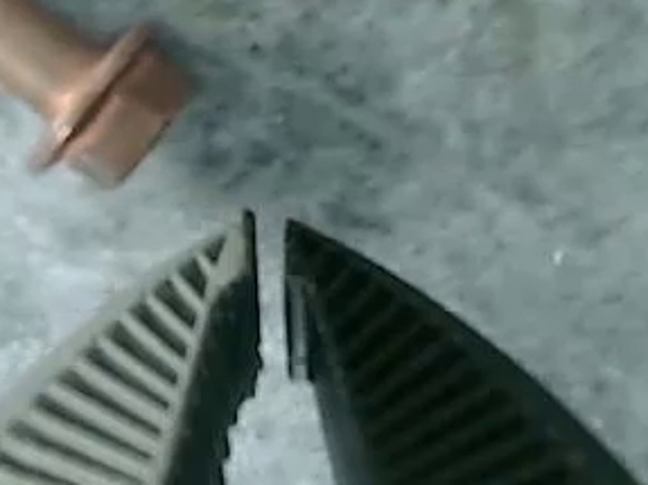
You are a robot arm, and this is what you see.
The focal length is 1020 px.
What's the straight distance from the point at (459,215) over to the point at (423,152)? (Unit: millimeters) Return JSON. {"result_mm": 10}
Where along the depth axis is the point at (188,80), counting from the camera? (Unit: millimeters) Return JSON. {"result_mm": 124}
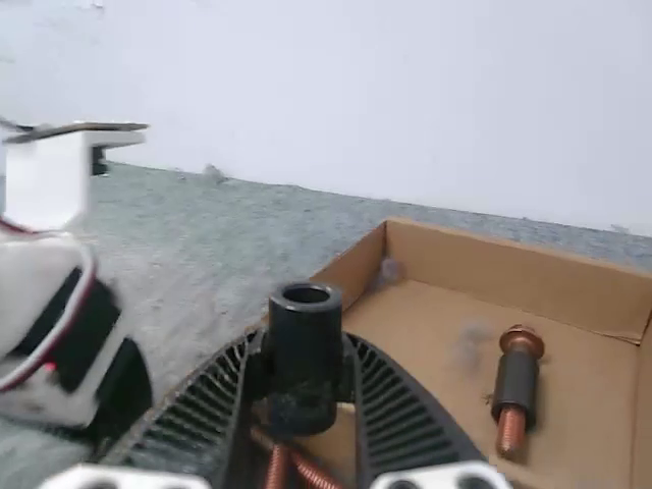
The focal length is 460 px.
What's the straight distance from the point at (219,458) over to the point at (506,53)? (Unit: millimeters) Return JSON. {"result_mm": 348}
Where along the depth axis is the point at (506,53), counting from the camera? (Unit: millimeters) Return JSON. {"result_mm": 340}
